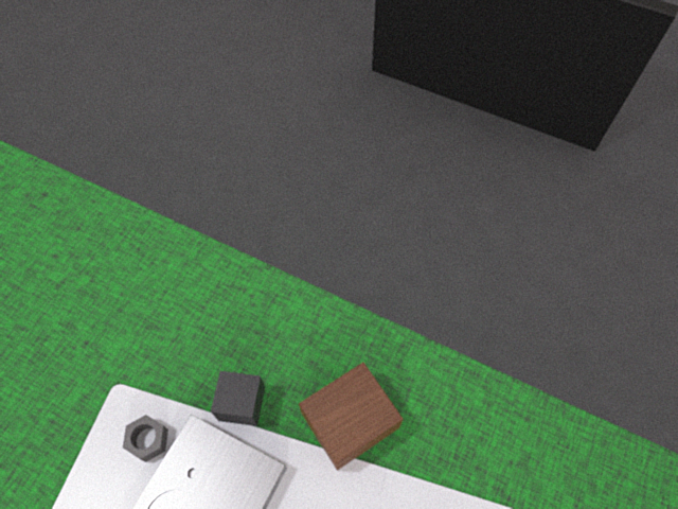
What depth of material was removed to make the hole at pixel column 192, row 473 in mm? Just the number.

5

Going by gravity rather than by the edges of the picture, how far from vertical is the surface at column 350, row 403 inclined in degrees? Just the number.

90

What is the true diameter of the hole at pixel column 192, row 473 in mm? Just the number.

9

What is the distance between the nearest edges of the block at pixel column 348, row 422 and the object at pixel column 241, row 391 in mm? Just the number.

36

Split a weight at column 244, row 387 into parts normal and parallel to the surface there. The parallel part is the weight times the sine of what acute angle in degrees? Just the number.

0

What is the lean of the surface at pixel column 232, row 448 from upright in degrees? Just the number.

90

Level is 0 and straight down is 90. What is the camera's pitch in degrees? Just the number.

62

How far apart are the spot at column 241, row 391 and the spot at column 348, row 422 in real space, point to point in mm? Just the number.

94

